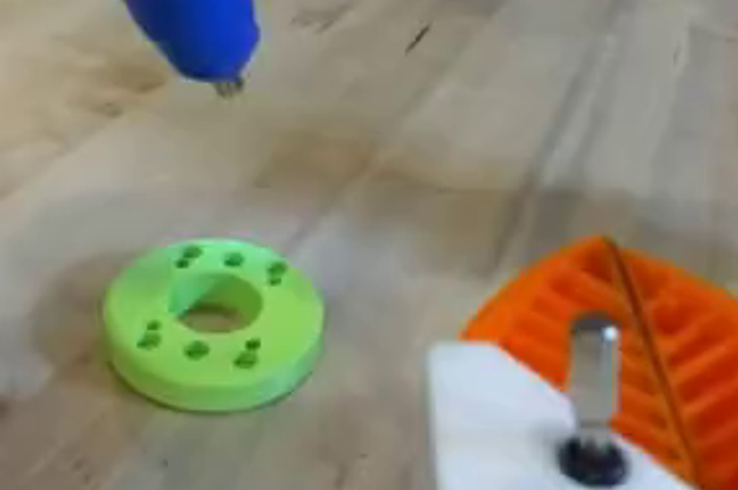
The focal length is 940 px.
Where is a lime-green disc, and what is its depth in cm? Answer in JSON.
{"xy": [215, 310], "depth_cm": 40.9}
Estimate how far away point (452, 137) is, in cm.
56.3
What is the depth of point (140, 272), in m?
0.40
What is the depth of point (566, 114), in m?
0.61
